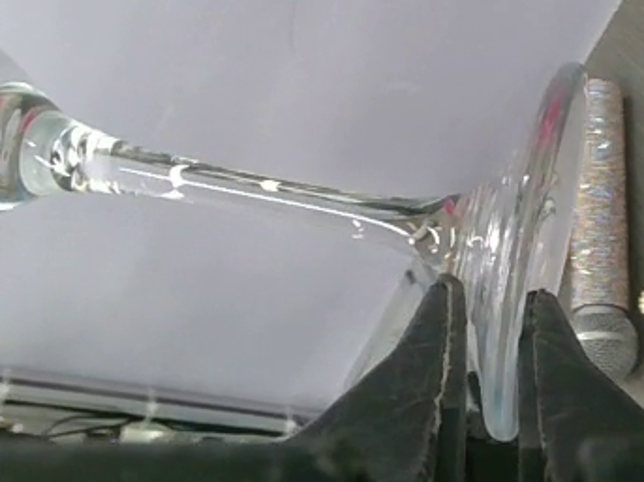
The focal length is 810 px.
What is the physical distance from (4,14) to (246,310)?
355 mm

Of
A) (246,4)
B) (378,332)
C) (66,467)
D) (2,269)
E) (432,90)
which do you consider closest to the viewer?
(66,467)

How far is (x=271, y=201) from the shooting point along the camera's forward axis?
184 millimetres

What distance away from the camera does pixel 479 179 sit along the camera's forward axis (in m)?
0.816

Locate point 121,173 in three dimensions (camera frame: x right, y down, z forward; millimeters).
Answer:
(-42, -15, 192)

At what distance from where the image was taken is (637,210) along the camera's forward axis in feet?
1.840

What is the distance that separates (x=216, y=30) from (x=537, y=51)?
0.288 m

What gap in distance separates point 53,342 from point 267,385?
21.9 centimetres

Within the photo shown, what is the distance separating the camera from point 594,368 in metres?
0.096

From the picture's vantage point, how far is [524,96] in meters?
0.766

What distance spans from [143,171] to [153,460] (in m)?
0.160

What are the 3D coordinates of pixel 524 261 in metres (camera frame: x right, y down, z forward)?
(0.035, 0.004, 0.138)

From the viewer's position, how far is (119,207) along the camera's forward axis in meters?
0.783

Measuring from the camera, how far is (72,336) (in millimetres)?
861

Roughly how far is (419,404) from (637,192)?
20.75 inches

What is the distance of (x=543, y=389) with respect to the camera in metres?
0.090

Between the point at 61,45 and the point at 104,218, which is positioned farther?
the point at 104,218

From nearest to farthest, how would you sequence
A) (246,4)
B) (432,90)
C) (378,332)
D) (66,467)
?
(66,467), (246,4), (432,90), (378,332)

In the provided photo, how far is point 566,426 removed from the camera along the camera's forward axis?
0.079 metres

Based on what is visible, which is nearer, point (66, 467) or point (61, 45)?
point (66, 467)

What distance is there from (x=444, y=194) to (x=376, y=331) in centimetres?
18.6

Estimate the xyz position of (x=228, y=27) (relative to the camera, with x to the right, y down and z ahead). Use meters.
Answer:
(-0.073, -0.176, 0.694)
